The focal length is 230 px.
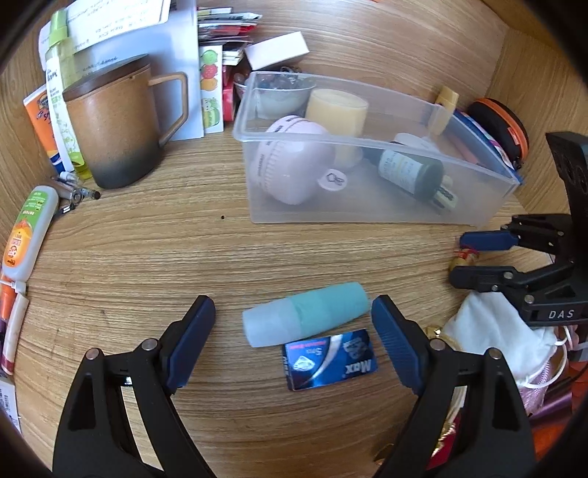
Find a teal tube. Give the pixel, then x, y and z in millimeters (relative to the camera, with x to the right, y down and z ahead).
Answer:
[305,318], at (6, 42, 112)

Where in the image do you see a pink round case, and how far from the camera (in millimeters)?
[290,166], 121 millimeters

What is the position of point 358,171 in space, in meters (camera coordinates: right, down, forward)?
(0.039, -0.040, 0.128)

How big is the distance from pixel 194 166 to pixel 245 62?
14.9cm

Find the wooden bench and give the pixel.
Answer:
[147, 257]

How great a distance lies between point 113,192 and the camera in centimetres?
16.6

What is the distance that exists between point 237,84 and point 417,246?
0.26m

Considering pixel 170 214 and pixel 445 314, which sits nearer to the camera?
pixel 445 314

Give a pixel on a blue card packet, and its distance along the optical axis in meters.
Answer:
(329, 359), 0.105 meters

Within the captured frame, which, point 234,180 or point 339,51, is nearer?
point 234,180

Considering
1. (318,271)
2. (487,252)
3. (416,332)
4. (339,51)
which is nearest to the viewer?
(416,332)

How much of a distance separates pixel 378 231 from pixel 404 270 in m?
0.04

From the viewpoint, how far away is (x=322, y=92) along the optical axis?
173 mm

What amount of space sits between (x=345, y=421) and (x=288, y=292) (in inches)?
3.35

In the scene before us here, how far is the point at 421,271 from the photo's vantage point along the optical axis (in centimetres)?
15.4

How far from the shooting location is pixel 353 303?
0.12 m

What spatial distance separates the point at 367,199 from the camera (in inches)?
5.98

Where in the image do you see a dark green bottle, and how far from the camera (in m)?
(412, 173), 0.130 m

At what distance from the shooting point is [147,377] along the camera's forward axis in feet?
0.16

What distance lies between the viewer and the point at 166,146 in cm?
21.6

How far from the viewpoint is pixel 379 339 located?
0.12m

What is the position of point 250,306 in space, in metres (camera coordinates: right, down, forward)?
(-0.026, 0.040, 0.126)

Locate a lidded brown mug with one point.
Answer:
(110, 125)
